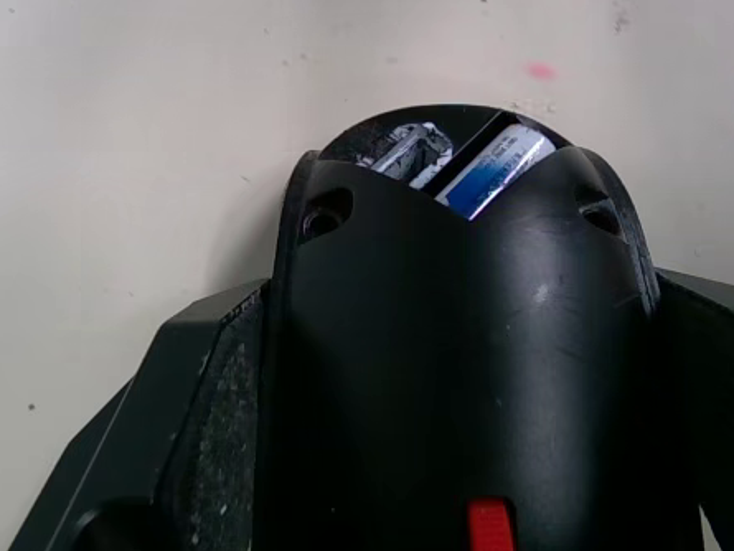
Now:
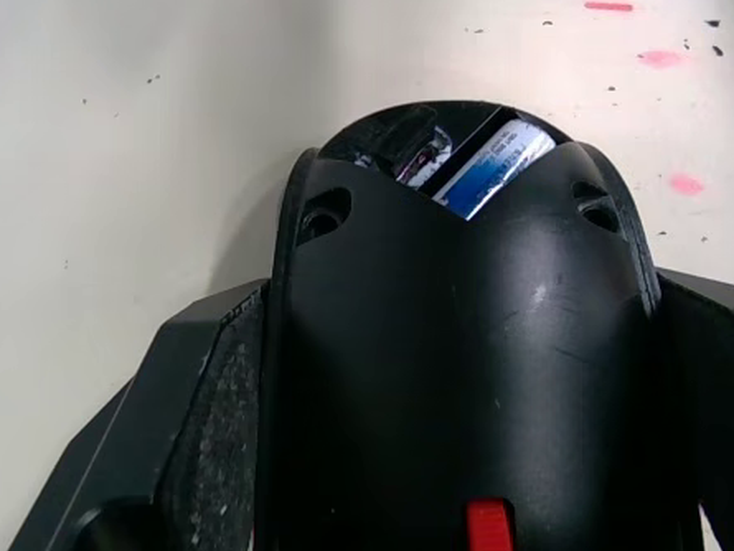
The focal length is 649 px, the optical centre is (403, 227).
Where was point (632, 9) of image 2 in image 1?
out of view
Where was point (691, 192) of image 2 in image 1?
[546, 76]
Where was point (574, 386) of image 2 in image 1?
on the gripper
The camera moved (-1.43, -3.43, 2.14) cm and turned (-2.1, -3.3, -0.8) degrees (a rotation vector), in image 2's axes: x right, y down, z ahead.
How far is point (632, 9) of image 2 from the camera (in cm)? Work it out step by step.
In image 1: out of view, so can't triangulate
Depth by eye: about 15.4 cm
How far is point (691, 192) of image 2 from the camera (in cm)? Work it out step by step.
In image 1: (546, 76)
Lens distortion: small
With the camera's turn undone = (546, 76) rotated by (2.1, 3.3, 0.8) degrees = (590, 51)
Disparity in y = 51 - 192 = -141 px
Pixels from centre = 51 - 227 = -176 px
Depth = (focal length * move down - pixels from centre * move ahead) / disparity = (649 * (-3.43) - (-176) * 2.14) / (-141) = (-2226.07 - (-376.64)) / (-141) = -1849.43 / (-141) = 13.1 cm
